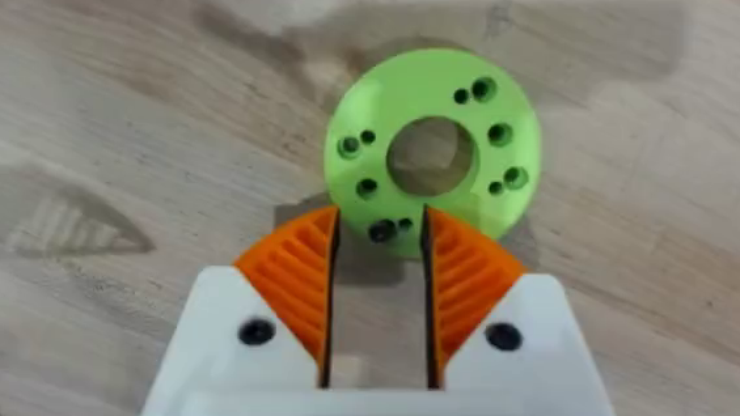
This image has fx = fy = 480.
how far away is point (413, 386) from the camera in this shot
a) 158 mm
b) 249 mm
Answer: b)
how far away is point (294, 121) from the camera in this shot
a) 104 mm
b) 212 mm
c) 149 mm
Answer: b)
how far away is point (43, 47) from the camera in this shot
a) 94 mm
b) 205 mm
c) 64 mm
d) 139 mm
Answer: b)
how far away is point (275, 356) from the camera in this shot
a) 128 mm
b) 207 mm
c) 79 mm
d) 49 mm
Answer: a)
how far away is point (406, 71) from the camera in this shot
a) 95 mm
b) 48 mm
c) 189 mm
Answer: c)
how far away is point (549, 100) from the camera in this shot
a) 117 mm
b) 210 mm
Answer: b)
